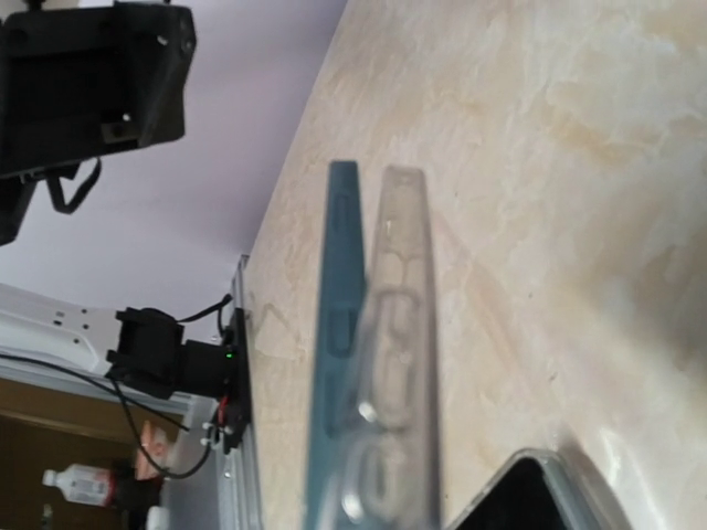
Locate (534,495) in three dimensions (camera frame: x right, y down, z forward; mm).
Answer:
(61, 76, 173)

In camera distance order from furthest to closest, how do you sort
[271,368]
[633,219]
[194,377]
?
[194,377] → [271,368] → [633,219]

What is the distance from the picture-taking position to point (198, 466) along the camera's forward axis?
2.175ft

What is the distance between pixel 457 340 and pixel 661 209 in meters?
0.117

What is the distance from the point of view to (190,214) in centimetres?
78.1

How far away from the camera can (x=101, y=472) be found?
3.300 ft

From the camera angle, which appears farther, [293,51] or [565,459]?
[293,51]

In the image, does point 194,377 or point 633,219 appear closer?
point 633,219

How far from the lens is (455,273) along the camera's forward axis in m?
0.276

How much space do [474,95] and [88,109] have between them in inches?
7.81

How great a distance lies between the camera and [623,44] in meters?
0.197

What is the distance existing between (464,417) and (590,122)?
0.135 meters

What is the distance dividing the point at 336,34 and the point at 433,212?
41.0cm

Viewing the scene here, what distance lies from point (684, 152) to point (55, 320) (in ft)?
1.878

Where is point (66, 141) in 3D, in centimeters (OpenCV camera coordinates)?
(-12.1, -5.3, 22.5)

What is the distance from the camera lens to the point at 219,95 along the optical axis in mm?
700

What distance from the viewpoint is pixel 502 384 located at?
0.728 feet

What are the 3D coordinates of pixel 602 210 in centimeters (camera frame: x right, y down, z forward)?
(9.2, -2.0, 19.3)

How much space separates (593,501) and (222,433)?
0.536m

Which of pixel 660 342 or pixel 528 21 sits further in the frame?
pixel 528 21

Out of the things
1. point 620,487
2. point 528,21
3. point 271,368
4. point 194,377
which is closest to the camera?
point 620,487

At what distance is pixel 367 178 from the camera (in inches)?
16.67

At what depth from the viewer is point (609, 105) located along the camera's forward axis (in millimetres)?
200
